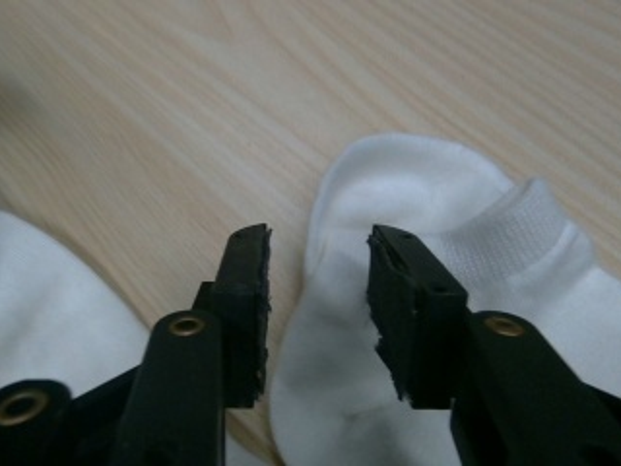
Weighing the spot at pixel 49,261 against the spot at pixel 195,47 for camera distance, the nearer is the spot at pixel 49,261.
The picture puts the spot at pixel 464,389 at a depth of 0.068 m.
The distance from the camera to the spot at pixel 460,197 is 0.117 m.
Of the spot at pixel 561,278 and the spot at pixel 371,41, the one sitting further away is the spot at pixel 371,41.
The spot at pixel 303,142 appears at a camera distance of 0.147 m.
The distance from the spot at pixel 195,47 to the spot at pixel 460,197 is 0.113 m.
